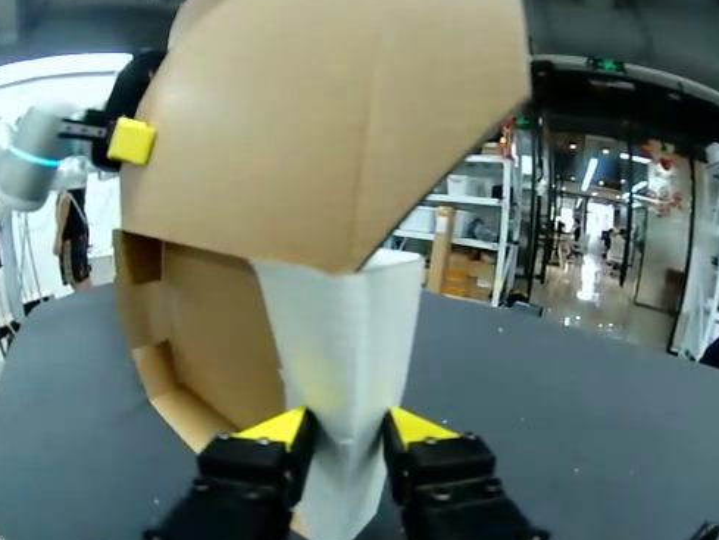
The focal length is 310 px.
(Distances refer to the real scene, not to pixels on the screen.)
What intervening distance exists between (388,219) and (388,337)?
3.9 centimetres

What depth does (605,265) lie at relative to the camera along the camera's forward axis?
14.929 ft

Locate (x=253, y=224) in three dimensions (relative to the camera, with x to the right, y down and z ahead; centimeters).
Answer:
(-3.1, -1.4, 8.8)

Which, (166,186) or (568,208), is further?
(568,208)

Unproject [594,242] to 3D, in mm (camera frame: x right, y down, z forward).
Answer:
(4552, -617, 4678)

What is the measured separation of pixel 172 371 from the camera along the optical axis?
212mm

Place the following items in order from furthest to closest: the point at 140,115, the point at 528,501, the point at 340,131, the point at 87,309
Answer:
the point at 87,309
the point at 140,115
the point at 528,501
the point at 340,131

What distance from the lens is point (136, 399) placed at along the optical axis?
0.194 meters

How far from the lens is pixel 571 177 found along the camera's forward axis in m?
4.364

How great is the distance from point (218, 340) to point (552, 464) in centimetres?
24.0

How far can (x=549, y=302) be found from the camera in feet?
10.168

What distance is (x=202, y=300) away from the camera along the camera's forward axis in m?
0.177

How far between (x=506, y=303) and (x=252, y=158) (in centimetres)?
273.0

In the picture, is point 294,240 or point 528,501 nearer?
point 294,240

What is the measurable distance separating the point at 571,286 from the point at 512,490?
4.837 metres

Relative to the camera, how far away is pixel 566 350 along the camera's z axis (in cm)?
32.8

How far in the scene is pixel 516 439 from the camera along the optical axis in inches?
7.16
